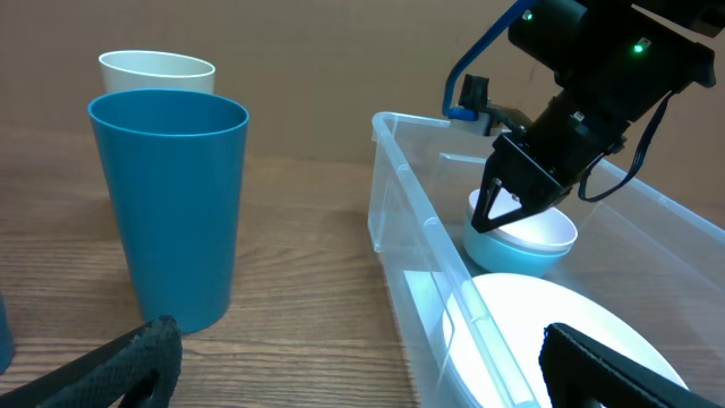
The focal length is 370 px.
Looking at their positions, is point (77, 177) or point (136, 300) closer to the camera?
point (136, 300)

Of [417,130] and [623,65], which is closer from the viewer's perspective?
[623,65]

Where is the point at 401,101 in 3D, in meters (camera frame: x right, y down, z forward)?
(0.059, -0.166, 0.588)

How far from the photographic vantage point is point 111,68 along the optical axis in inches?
11.06

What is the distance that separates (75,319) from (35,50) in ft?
1.385

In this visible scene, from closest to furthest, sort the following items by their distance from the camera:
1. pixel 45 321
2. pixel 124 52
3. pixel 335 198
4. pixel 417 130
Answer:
pixel 45 321 → pixel 124 52 → pixel 417 130 → pixel 335 198

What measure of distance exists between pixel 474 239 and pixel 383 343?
0.482ft

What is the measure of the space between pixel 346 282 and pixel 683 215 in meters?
0.330

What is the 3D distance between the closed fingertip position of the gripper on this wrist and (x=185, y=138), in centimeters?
15.7

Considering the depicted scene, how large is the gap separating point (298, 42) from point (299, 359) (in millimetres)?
429

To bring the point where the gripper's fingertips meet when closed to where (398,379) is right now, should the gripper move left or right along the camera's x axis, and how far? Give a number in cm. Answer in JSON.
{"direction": "right", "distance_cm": 2.7}

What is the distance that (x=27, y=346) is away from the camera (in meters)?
0.251

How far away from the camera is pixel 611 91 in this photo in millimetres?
246

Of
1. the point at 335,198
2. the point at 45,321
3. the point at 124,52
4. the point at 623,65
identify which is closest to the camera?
the point at 623,65

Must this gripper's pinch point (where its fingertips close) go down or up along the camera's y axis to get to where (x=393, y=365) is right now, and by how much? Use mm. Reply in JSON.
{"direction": "down", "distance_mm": 94}

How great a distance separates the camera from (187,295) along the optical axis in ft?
0.858

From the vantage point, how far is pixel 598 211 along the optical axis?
0.444m

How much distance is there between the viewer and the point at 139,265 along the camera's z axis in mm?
246

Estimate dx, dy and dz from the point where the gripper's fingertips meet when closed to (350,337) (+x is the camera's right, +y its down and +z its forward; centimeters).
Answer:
(-1.1, 7.8, 21.5)

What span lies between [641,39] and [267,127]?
0.482m

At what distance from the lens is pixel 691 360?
1.108ft

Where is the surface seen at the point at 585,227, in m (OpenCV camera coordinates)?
(0.278, 0.028, 0.460)

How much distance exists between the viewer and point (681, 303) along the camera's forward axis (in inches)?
13.54

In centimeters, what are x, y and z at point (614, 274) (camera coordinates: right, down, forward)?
(28.5, 7.9, 41.6)

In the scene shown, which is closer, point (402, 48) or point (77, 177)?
point (77, 177)

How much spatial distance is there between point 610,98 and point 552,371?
0.229m

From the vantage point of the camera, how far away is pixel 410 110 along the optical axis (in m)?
0.598
